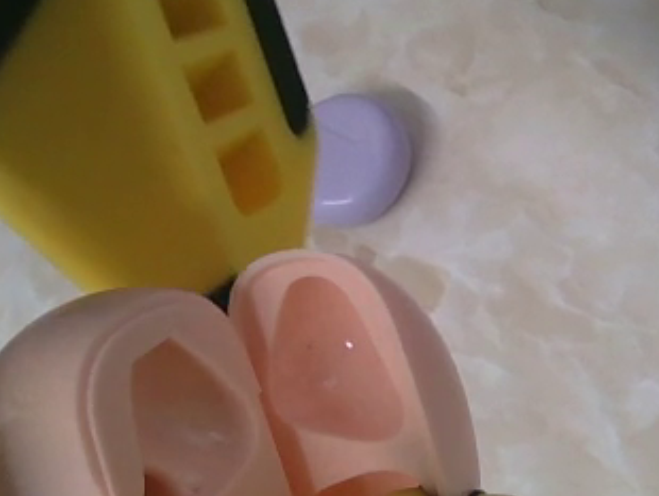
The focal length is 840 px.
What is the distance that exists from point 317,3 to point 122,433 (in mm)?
289

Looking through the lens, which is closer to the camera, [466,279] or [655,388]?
[655,388]

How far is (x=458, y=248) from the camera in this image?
0.922 feet

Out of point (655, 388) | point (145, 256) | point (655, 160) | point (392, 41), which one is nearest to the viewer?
point (145, 256)

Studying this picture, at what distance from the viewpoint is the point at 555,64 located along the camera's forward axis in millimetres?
285

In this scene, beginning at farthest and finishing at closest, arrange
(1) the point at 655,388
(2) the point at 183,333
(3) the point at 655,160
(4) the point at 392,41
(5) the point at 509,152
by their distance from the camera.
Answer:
(4) the point at 392,41 > (5) the point at 509,152 > (3) the point at 655,160 > (1) the point at 655,388 > (2) the point at 183,333

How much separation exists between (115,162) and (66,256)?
22 mm

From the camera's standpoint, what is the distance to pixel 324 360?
97mm

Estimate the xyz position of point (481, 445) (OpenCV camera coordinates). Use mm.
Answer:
(47, 61, 255)

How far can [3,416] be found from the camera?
0.09 m

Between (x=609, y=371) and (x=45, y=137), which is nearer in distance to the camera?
(x=45, y=137)

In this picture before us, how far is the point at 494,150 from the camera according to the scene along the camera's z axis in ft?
0.94

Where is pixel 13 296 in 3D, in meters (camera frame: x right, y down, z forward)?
(-0.132, 0.020, 0.377)

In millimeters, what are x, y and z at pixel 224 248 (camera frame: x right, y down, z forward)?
(-13, 0, 112)

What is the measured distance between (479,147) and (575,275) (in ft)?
0.20

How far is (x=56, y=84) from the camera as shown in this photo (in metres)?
0.12

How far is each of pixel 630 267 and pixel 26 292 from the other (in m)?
0.25

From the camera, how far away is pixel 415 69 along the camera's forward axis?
0.31 metres

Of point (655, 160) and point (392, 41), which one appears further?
point (392, 41)

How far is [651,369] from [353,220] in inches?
4.42

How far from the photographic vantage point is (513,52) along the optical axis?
29.5cm

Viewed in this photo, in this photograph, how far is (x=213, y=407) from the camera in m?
0.10

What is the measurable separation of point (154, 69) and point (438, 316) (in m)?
0.18
